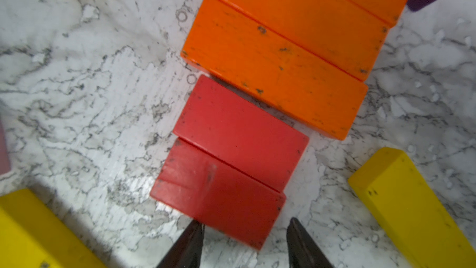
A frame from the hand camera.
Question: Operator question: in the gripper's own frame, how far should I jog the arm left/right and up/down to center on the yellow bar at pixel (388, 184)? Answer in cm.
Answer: right by 7.2 cm and up by 2.4 cm

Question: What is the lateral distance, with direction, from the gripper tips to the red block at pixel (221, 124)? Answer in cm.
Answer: left by 1.2 cm

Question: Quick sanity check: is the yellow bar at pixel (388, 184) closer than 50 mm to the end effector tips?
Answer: no

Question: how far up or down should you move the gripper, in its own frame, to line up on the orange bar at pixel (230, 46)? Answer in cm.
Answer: up by 8.4 cm

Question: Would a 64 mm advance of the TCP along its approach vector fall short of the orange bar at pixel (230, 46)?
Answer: no

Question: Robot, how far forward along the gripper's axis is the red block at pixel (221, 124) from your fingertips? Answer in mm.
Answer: 13 mm

